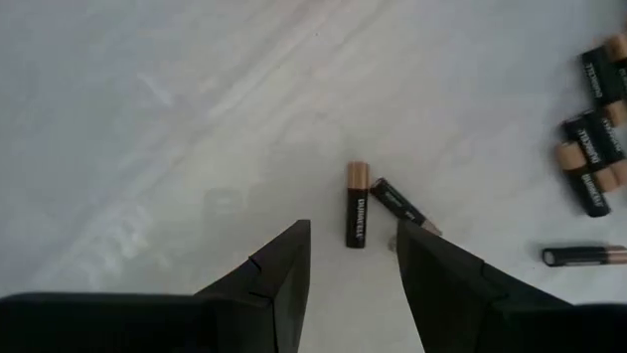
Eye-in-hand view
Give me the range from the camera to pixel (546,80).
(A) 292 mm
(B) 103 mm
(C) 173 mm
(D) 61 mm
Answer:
(C)
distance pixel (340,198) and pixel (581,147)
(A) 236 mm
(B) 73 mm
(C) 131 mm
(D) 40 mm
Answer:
(C)
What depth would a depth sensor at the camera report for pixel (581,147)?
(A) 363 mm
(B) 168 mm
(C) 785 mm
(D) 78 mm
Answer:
(B)
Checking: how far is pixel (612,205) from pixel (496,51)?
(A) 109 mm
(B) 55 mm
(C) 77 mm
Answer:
(A)
